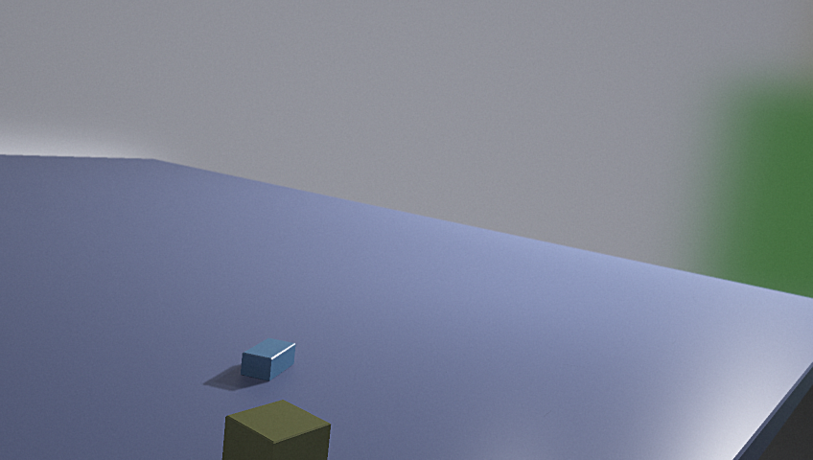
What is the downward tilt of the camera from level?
Roughly 9°

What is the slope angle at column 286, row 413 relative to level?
Roughly 0°

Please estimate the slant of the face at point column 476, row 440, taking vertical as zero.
Roughly 90°

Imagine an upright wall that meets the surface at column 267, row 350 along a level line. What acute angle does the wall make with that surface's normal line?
Roughly 0°

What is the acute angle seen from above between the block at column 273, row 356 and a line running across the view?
Roughly 74°

